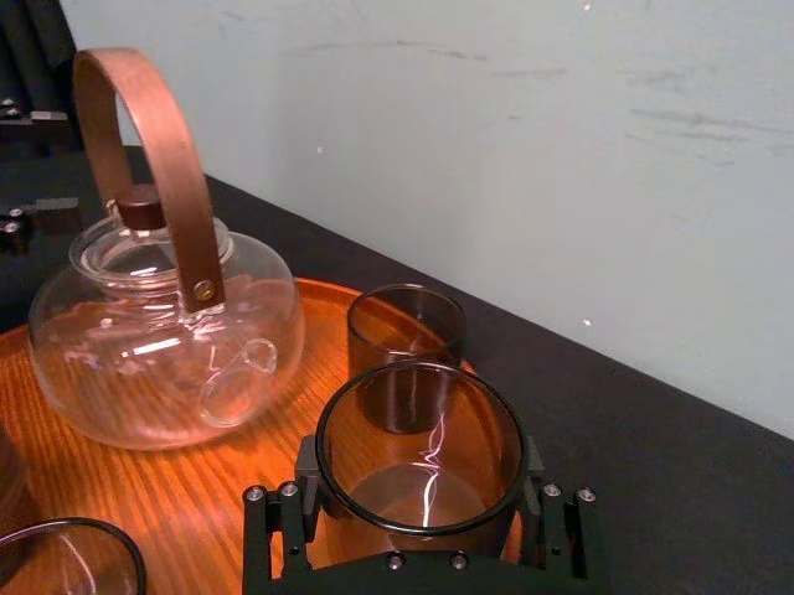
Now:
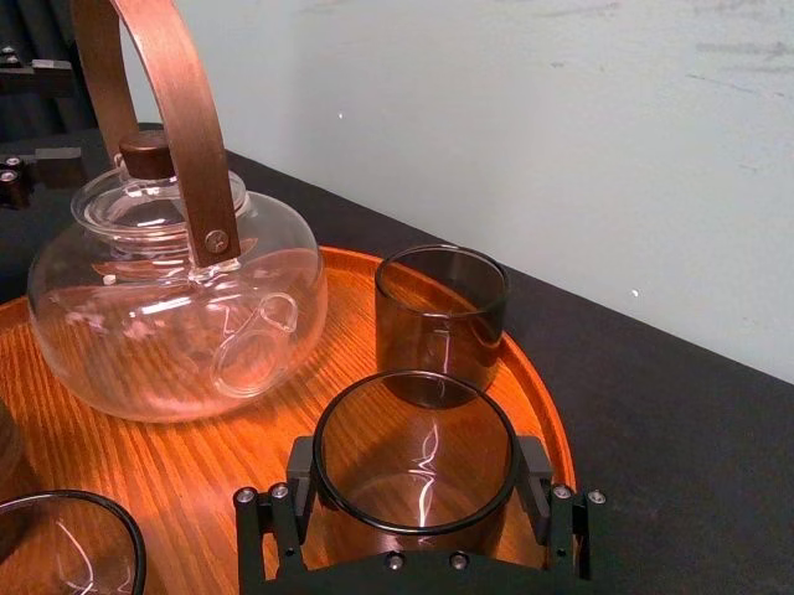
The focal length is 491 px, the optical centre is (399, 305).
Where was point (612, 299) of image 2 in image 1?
[567, 327]
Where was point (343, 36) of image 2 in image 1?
[321, 78]
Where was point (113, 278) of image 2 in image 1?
[109, 321]
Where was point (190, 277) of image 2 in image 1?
[179, 320]
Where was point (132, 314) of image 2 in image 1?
[125, 354]
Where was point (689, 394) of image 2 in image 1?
[629, 418]
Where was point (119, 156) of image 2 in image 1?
[112, 203]
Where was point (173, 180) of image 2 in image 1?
[163, 230]
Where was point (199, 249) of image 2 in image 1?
[188, 298]
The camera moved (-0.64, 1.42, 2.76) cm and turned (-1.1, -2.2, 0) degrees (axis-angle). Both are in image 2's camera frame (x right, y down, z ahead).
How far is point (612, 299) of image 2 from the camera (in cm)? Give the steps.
Same point in image 1: (567, 327)
Lens distortion: small
With the camera's turn undone = (567, 327) rotated by (1.1, 2.2, 0) degrees = (588, 318)
Shift in x = 588 - 612 = -24 px
Pixels from centre = 588 - 399 = 189 px
Depth = (focal length * move right - pixels from centre * move ahead) / shift = (491 * (-0.64) - 189 * 2.76) / (-24) = (-314.24 - 521.64) / (-24) = -835.88 / (-24) = 34.8 cm
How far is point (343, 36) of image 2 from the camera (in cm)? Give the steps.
Same point in image 1: (321, 78)
Lens distortion: small
With the camera's turn undone = (321, 78) rotated by (1.1, 2.2, 0) degrees = (340, 68)
Shift in y = 68 - 36 = 32 px
Pixels from centre = 68 - 305 = -237 px
Depth = (focal length * move down - pixels from centre * move ahead) / shift = (491 * 1.42 - (-237) * 2.76) / 32 = (697.22 - (-654.12)) / 32 = 1351.34 / 32 = 42.2 cm
